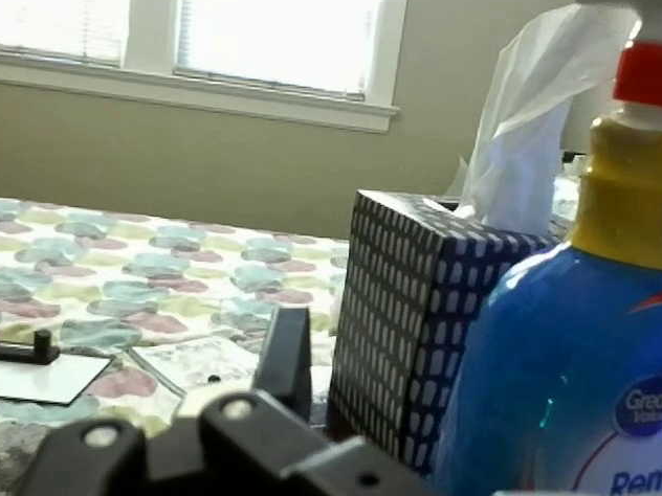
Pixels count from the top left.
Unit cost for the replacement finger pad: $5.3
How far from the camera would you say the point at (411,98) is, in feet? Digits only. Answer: 10.1
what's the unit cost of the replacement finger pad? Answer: The replacement finger pad costs $5.3 per unit.
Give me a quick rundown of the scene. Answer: Dark gripper parts are at the bottom of the frame, with a patterned tissue box and a blue bottle close by on the right. Behind them is a surface covered in a multicolored patterned fabric with a few flat items on it. A plain wall with bright, white-framed windows is in the background.
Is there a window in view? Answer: Yes, there are white-framed windows at the top left.
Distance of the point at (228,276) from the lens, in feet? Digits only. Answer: 6.3
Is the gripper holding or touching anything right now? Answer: The gripper doesn't appear to be holding anything.
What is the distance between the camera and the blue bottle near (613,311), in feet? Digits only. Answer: 0.8
